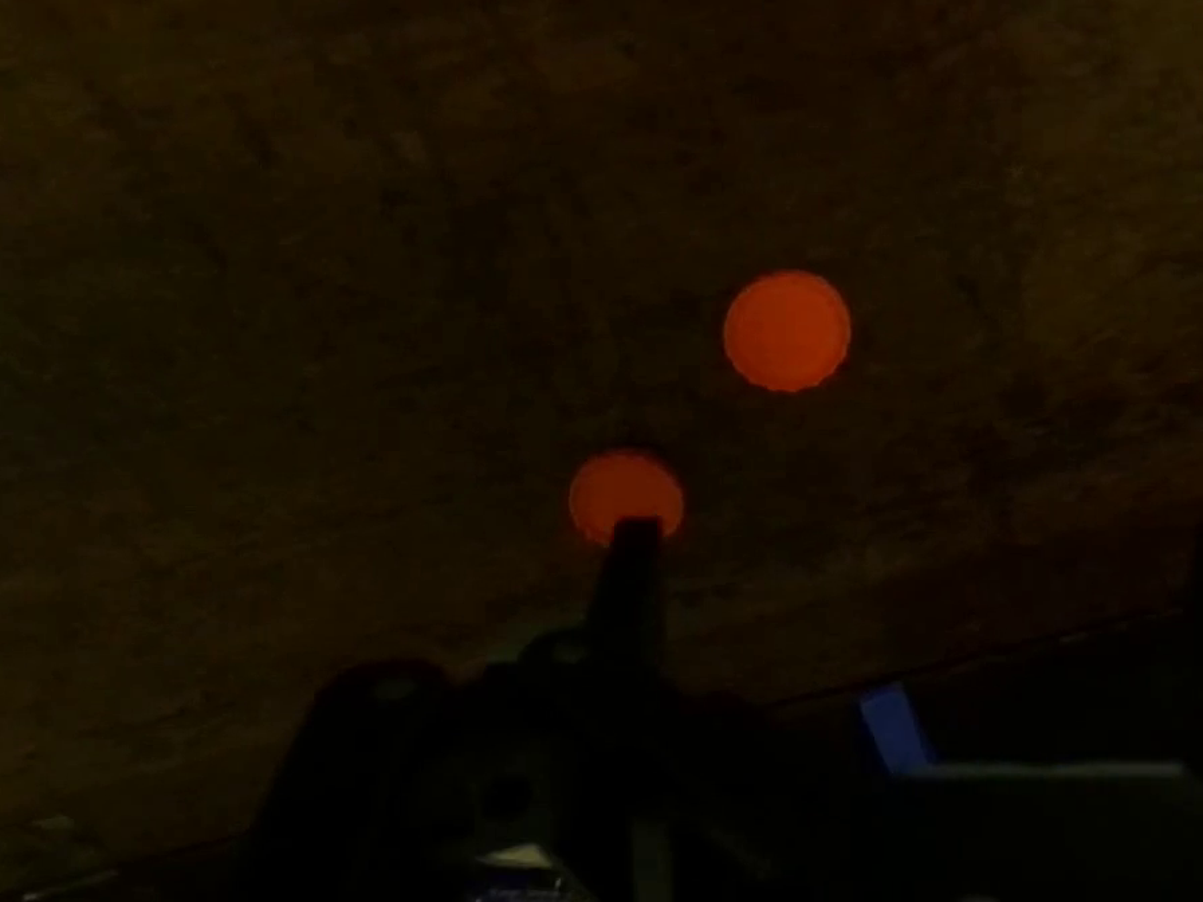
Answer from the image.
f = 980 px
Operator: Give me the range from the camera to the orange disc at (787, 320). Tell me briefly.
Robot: The orange disc at (787, 320) sits 24 cm from the camera.
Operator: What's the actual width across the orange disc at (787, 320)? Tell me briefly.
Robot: Edge to edge, the orange disc at (787, 320) spans 3 cm.
